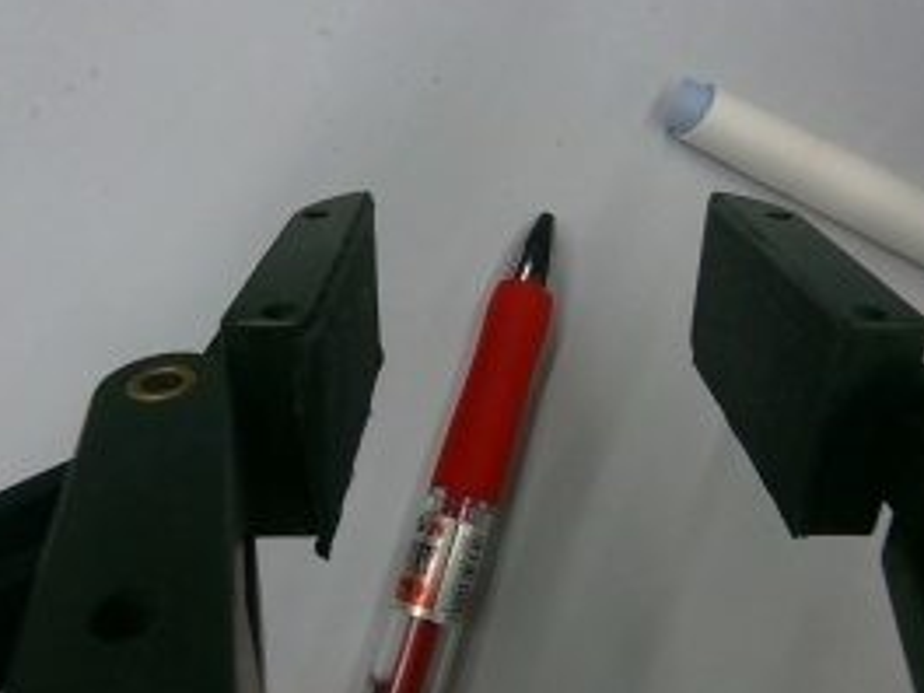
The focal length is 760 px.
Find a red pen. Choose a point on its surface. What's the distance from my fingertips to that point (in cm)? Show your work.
Where the fingertips would meet: at (518, 254), depth ≈ 10.8 cm
Red pen: at (453, 530), depth ≈ 11.8 cm
Forward = object depth - fingertip depth = 11.8 - 10.8 = 1.0 cm
Right of the fingertips ≈ -1.0 cm
Down from the fingertips ≈ 4.2 cm
Distance = sqrt(forward^2 + right^2 + down^2) = sqrt(1.0^2 + (-1.0)^2 + 4.2^2) = 4.4 cm
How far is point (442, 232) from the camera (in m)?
0.149
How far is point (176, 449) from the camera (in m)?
0.063
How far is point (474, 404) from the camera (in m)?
0.126
